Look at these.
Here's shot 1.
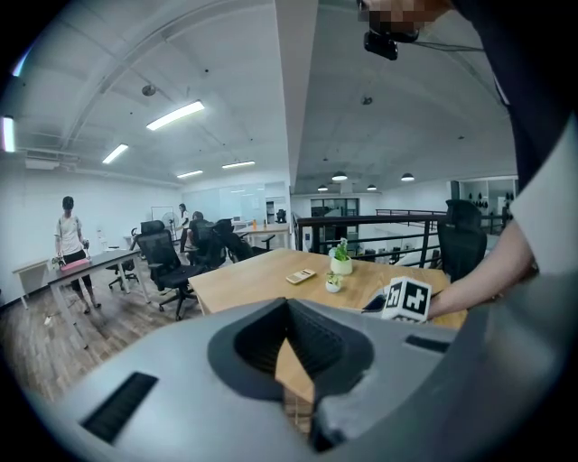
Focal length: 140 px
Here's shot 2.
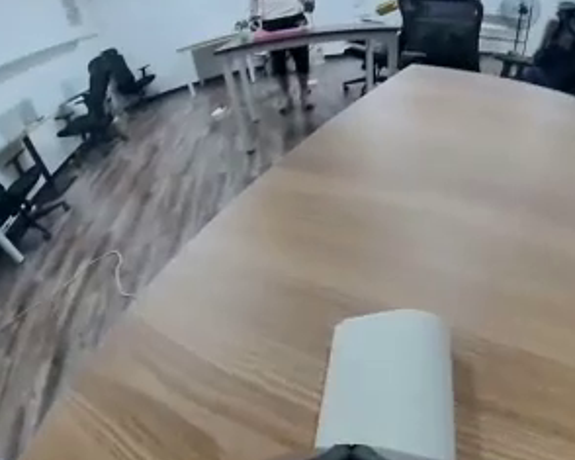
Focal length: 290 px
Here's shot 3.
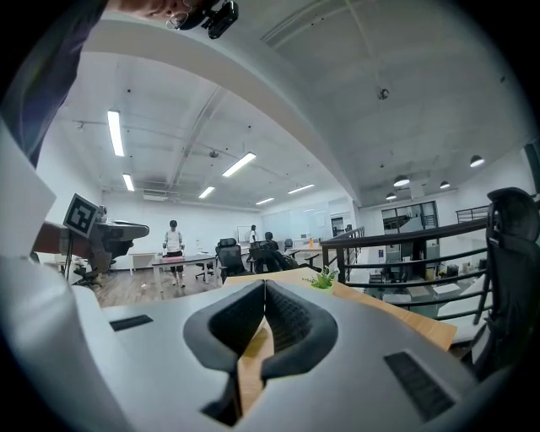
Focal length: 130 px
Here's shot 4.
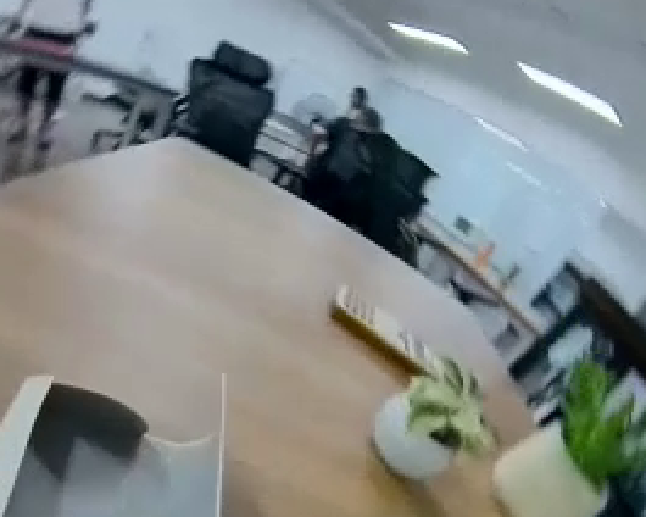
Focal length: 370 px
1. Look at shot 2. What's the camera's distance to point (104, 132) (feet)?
It's roughly 12 ft from the lens.
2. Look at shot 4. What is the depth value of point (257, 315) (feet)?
Approximately 1 ft.
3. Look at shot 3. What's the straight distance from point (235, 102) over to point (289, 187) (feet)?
I get 15 ft.
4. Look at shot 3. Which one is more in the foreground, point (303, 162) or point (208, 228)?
Point (303, 162) is the nearer one.
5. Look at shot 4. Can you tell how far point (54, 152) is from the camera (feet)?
Close to 8 ft.
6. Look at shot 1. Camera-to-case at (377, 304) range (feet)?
It's about 1 ft away.
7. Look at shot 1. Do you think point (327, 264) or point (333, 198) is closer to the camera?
Point (327, 264) is nearer.
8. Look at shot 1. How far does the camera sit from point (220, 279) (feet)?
Approximately 2 ft.
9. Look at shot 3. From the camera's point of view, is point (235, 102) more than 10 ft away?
no
